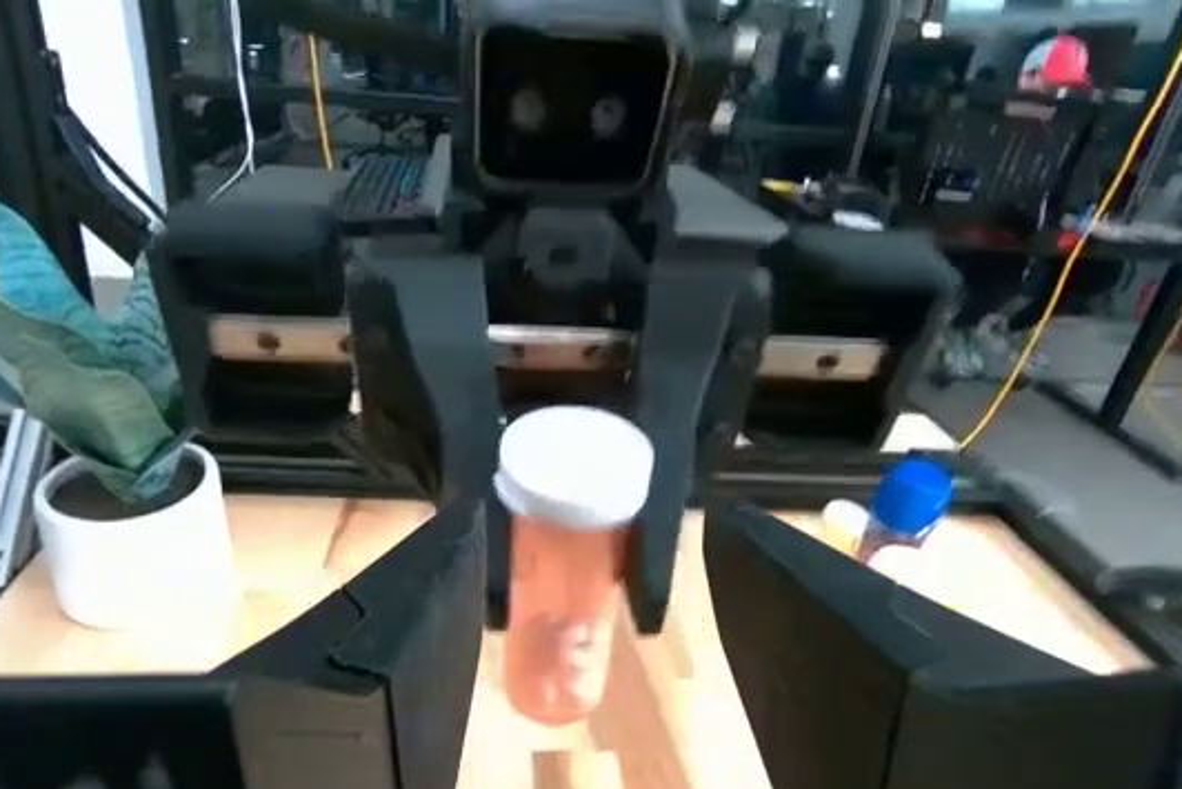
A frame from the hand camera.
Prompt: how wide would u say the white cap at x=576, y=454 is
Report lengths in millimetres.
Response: Probably around 27 mm.

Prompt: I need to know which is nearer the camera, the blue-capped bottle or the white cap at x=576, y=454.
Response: Should be the white cap.

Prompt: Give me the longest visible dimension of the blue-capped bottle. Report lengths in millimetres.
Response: It's 65 mm long.

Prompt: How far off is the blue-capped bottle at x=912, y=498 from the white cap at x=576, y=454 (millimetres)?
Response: Just about 403 mm.

